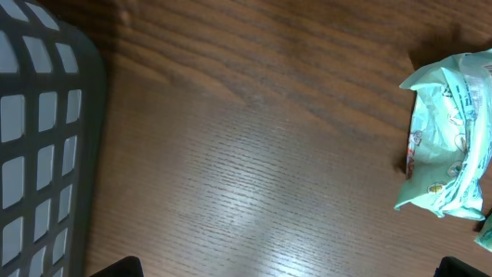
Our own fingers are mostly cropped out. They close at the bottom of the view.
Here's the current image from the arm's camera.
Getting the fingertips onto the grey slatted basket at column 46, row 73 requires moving 5.0 in to the left, 1.9 in up and 3.7 in forward.
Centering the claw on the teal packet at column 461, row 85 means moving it 4.2 in to the right and 1.5 in up.
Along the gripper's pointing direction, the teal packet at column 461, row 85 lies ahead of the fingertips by 4.5 in.
